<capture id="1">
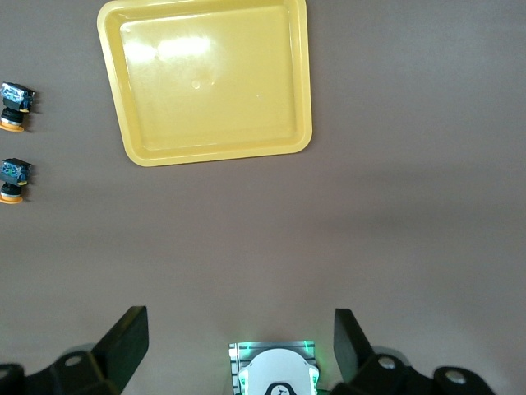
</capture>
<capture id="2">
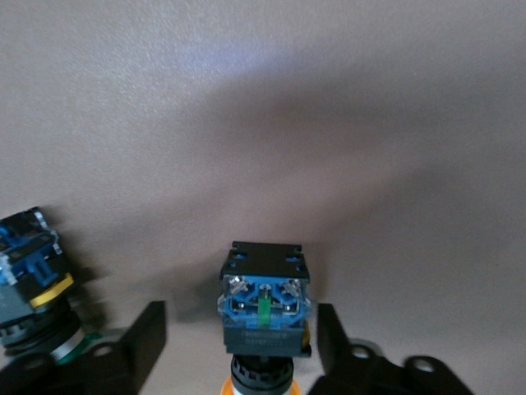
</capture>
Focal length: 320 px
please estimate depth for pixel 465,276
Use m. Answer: 0.15m
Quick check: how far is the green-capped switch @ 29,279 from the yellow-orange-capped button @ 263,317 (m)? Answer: 0.10m
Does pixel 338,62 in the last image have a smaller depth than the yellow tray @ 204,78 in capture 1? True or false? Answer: true
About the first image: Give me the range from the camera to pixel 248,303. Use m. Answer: 0.70m
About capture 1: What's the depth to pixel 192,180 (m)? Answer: 0.61m
